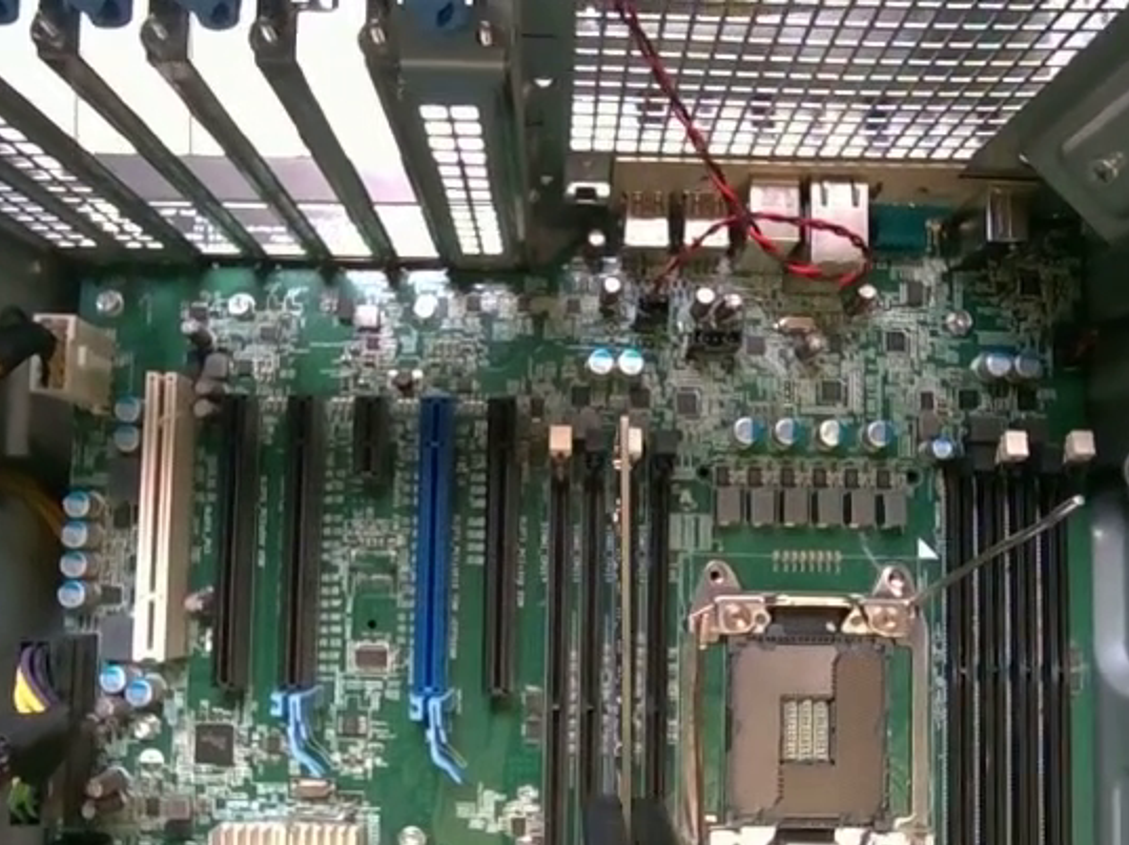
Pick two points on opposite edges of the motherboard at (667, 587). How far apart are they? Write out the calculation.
Physical size ≈ 31.8 cm
Edges: (72, 627), (1085, 559)
Size in the image = √((1085 - 72)² + (627 - 559)²) = 1015 px
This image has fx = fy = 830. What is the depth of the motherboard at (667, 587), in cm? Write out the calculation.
Depth = focal length × physical size / size in the image = 830 × 31.8 / 1015 = 26.0 cm
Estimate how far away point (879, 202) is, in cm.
25.1
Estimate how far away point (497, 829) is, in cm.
25.3
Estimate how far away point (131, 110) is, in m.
0.176
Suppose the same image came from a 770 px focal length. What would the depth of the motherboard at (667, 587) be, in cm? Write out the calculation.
Depth = focal length × physical size / size in the image = 770 × 31.8 / 1015 = 24.1 cm
